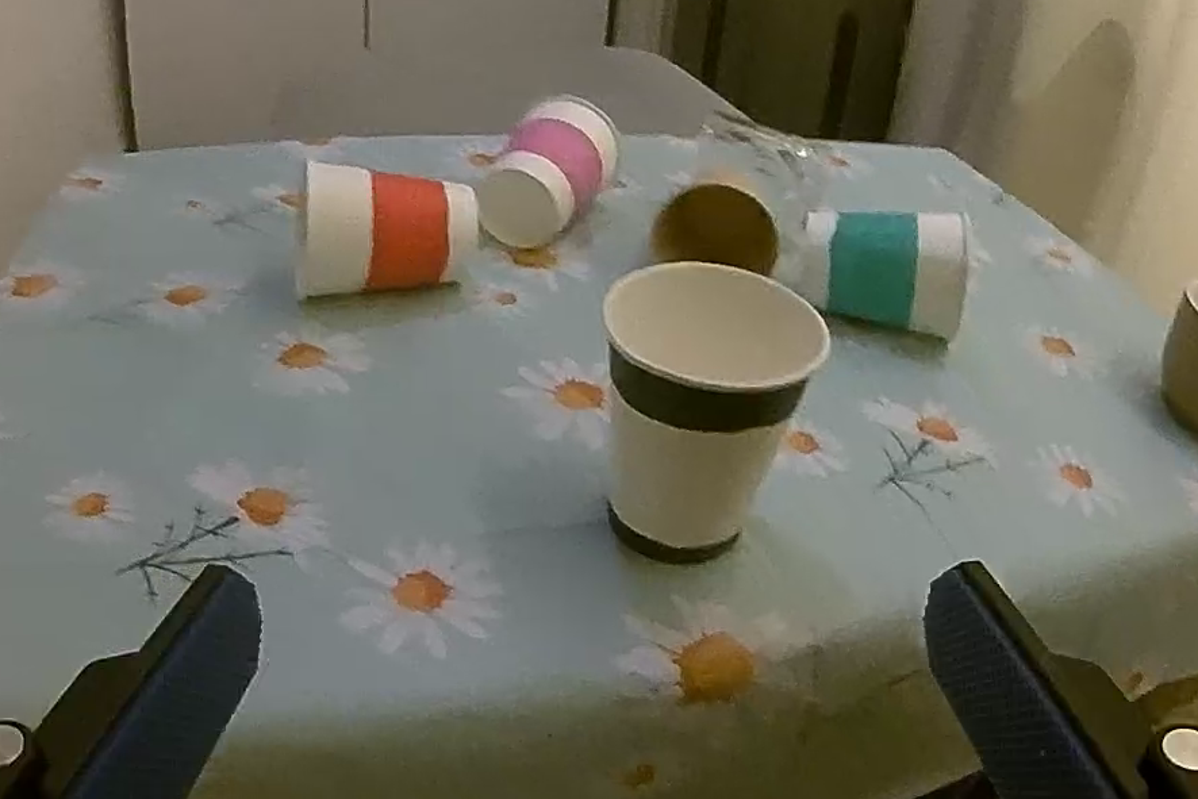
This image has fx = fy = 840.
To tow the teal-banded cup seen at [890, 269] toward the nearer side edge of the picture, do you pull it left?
no

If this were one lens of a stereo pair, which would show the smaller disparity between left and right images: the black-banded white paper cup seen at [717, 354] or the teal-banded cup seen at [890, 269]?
the teal-banded cup

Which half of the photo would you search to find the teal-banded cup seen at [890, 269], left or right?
right

